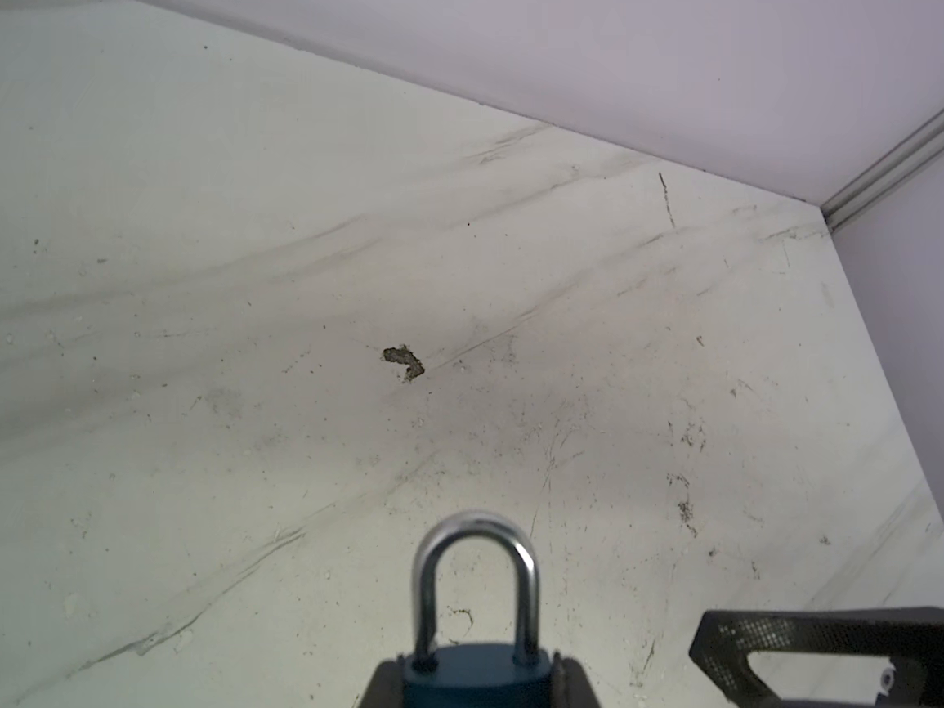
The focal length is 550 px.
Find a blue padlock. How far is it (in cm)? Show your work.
Pixel: (476, 690)
Edge pixels: (403, 669), (551, 669)
Size in pixels = 551 - 403 = 148 px
True size: about 2.4 cm
Depth = focal length * true size / size in pixels = 550 * 2.4 / 148 = 8.9 cm
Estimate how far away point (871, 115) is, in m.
0.636
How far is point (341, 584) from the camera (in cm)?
32.6
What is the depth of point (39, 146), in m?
0.356
